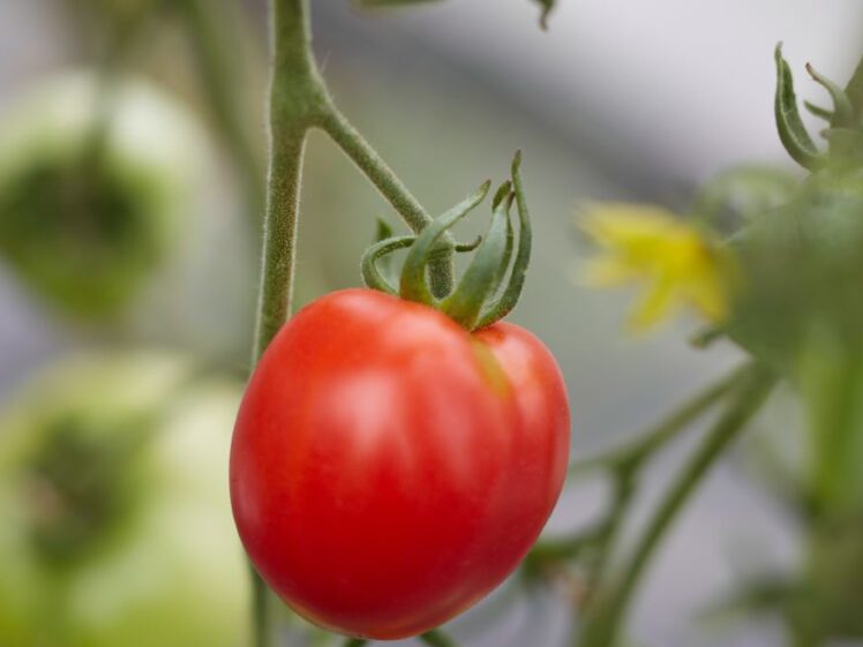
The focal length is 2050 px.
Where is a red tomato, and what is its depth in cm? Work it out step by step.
Location: (394, 461)
Edges: (276, 592), (519, 328)
Apparent span = √((519 - 276)² + (592 - 328)²) = 359 px
Real span ≈ 5.0 cm
Distance = focal length × real span / apparent span = 2050 × 5.0 / 359 = 28.6 cm
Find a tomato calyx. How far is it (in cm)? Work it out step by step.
Location: (487, 262)
Edges: (374, 288), (530, 230)
Apparent span = √((530 - 374)² + (288 - 230)²) = 166 px
Real span ≈ 2.5 cm
Distance = focal length × real span / apparent span = 2050 × 2.5 / 166 = 30.9 cm
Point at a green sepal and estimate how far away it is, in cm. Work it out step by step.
Location: (520, 256)
Edges: (502, 317), (520, 152)
Apparent span = √((520 - 502)² + (317 - 152)²) = 166 px
Real span ≈ 2.5 cm
Distance = focal length × real span / apparent span = 2050 × 2.5 / 166 = 30.9 cm
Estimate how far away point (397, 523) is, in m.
0.28
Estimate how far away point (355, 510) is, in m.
0.29
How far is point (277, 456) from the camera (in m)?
0.29
